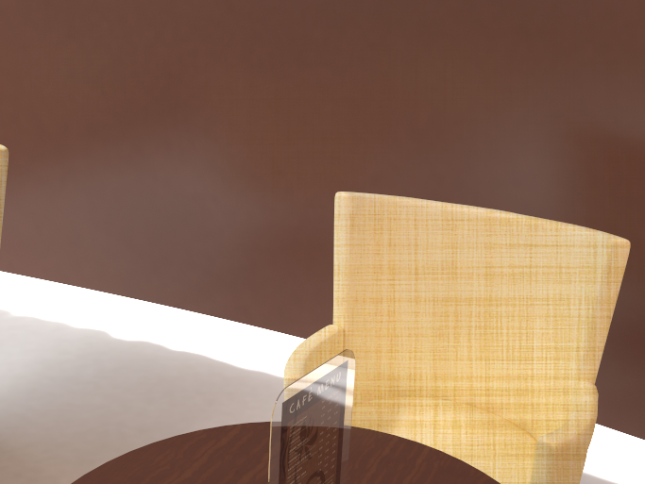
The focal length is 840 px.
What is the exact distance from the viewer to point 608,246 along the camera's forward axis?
1.86 m

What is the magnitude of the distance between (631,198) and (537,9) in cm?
69

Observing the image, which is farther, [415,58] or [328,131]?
[328,131]

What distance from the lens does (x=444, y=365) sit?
2.25 meters

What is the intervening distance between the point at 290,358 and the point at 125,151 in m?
1.90

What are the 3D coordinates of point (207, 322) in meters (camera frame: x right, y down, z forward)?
(-0.51, 0.36, 3.79)

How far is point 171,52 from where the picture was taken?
11.1 feet

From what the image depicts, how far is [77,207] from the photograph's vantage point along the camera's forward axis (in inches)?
148

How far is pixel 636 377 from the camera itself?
278 centimetres

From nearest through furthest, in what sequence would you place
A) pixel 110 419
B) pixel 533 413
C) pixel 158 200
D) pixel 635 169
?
pixel 533 413 → pixel 635 169 → pixel 110 419 → pixel 158 200

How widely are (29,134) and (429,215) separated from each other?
2.27m

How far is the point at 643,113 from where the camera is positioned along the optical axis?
2569 millimetres

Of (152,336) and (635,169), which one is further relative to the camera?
(152,336)

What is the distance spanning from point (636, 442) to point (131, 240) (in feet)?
7.25

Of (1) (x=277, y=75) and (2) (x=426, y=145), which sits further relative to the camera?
(1) (x=277, y=75)

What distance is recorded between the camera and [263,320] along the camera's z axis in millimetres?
3535

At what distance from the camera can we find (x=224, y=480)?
1.50 meters

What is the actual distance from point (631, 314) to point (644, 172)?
1.58 ft

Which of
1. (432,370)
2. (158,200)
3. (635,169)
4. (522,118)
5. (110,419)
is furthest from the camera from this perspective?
(158,200)

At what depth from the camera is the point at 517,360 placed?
2.15 meters

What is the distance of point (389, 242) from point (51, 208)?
7.09 feet

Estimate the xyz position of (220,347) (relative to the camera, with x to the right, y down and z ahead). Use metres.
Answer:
(-0.43, 0.44, 3.58)

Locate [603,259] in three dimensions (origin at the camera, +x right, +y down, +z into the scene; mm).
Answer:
(639, 41, 1873)
